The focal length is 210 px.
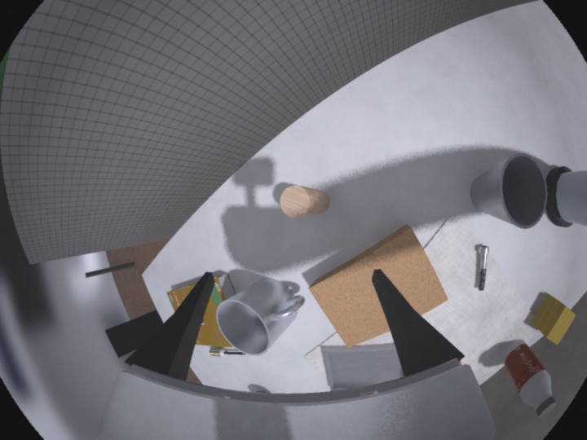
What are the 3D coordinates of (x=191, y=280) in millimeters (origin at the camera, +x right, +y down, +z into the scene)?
(-230, 136, 412)

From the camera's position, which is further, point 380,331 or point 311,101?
point 311,101

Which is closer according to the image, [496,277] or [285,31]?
[496,277]

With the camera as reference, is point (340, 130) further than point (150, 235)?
No

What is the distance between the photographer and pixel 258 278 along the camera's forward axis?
33.4 centimetres

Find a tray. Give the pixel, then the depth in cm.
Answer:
[361,366], 26.5 cm

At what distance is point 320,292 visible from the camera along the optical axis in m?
0.246

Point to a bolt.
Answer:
(483,266)

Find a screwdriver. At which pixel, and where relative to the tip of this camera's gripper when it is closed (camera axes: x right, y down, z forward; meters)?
(222,352), offset (-0.160, 0.268, 0.280)

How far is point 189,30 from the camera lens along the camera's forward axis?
0.491 ft

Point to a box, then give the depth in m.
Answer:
(358, 293), 0.227 m

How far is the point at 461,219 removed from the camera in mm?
205

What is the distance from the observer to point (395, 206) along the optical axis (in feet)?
0.789

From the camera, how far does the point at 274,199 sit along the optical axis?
0.309 metres

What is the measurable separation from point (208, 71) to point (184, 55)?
0.050 m

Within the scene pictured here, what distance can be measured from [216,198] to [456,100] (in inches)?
16.52

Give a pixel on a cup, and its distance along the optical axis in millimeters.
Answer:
[513,190], 141 millimeters

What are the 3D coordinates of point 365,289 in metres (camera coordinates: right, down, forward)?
(0.085, 0.082, 0.223)

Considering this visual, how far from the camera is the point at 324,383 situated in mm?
301

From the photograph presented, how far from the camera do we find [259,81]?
29.8cm

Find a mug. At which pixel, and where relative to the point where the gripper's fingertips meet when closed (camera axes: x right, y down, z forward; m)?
[264, 305], offset (-0.037, 0.081, 0.149)

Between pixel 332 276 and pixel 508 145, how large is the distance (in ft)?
1.026

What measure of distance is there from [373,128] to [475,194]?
0.513ft
